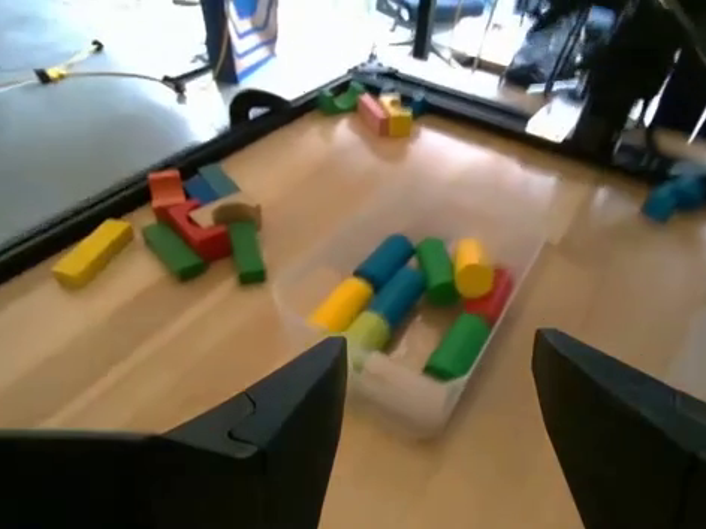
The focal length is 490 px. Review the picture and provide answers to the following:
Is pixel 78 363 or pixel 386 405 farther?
pixel 78 363

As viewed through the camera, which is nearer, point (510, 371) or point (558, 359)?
point (558, 359)

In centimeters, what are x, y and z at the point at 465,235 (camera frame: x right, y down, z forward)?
(11.7, -3.0, 49.6)

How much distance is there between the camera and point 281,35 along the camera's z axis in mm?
3362

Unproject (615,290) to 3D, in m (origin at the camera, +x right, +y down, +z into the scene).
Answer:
(0.249, 0.025, 0.442)

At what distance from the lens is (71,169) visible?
7.150ft

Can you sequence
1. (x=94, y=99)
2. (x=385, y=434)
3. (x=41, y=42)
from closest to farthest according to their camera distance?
(x=385, y=434), (x=94, y=99), (x=41, y=42)

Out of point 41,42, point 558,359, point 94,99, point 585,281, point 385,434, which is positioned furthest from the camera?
point 41,42

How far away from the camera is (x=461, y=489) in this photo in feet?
0.99

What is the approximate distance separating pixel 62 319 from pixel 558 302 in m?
0.42

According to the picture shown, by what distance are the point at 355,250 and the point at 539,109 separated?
0.42 meters

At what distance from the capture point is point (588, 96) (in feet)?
1.90

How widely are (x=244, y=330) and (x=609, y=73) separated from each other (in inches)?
19.62

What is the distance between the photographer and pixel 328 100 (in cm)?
67.9

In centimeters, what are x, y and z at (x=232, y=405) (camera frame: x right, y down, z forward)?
(-1.7, 2.0, 6.9)

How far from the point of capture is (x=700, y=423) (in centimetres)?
6.0

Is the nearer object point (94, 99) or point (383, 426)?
point (383, 426)

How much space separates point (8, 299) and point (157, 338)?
137mm

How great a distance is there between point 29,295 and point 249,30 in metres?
2.88

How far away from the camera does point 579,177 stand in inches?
23.38

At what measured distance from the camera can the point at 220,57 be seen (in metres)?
2.89

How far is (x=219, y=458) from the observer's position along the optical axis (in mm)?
45

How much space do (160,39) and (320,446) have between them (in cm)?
389.2
